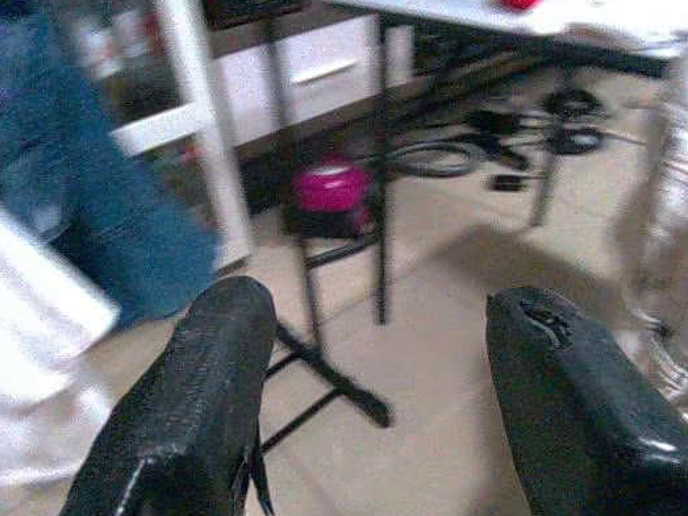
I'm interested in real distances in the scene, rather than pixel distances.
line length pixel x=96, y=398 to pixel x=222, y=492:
64.4 cm.
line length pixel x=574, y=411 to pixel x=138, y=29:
115.1 cm.
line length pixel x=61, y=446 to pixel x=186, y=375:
68.7 cm.
